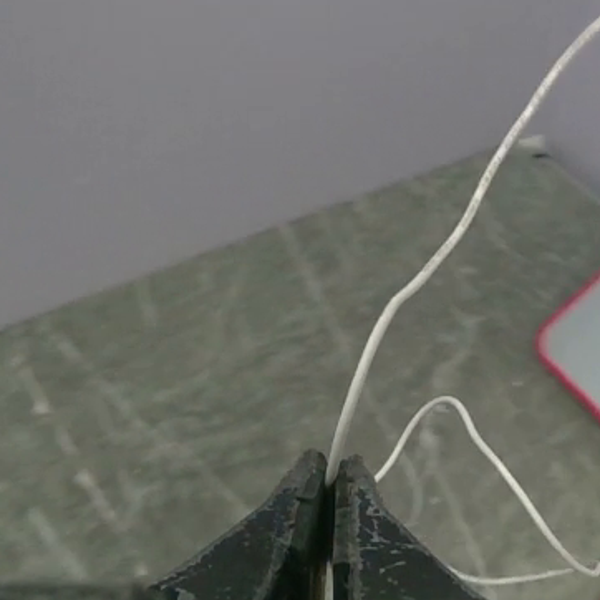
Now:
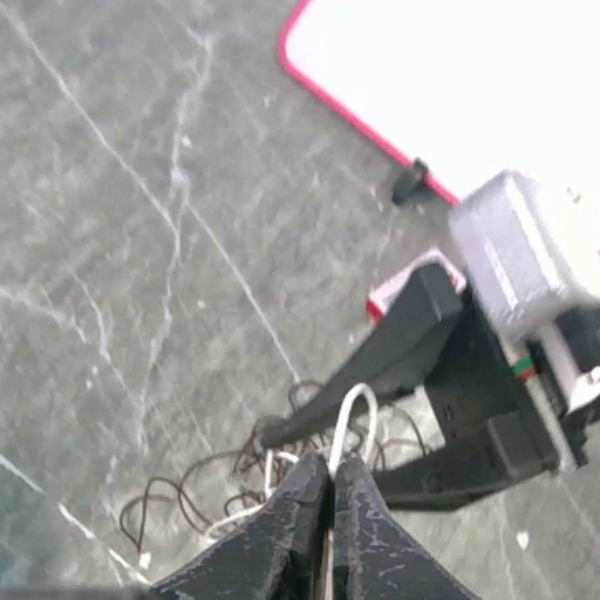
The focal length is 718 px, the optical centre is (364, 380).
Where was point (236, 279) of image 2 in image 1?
[470, 550]
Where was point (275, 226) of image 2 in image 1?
[514, 504]
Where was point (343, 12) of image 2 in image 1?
out of view
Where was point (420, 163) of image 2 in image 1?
out of view
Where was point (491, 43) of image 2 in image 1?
out of view
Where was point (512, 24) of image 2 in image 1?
out of view
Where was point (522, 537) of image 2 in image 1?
out of view
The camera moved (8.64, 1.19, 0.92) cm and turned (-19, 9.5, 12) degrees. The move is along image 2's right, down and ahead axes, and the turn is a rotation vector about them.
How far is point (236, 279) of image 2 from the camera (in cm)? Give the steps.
Same point in image 1: (470, 550)
Lens distortion: small
With the camera's turn undone = (470, 550) rotated by (19, -9.5, -12) degrees = (356, 297)
Disparity in x = 356 - 236 = 120 px
Pixels from centre = 356 - 364 = -8 px
Depth = (focal length * move right - pixels from centre * move ahead) / disparity = (718 * 8.64 - (-8) * 0.92) / 120 = (6203.52 - (-7.36)) / 120 = 6210.88 / 120 = 51.8 cm
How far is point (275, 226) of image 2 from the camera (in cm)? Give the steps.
Same point in image 1: (514, 504)
Lens distortion: small
With the camera's turn undone = (514, 504) rotated by (19, -9.5, -12) degrees = (390, 244)
Disparity in x = 390 - 275 = 115 px
Pixels from centre = 390 - 364 = 26 px
Depth = (focal length * move right - pixels from centre * move ahead) / disparity = (718 * 8.64 - 26 * 0.92) / 115 = (6203.52 - 23.92) / 115 = 6179.6 / 115 = 53.7 cm
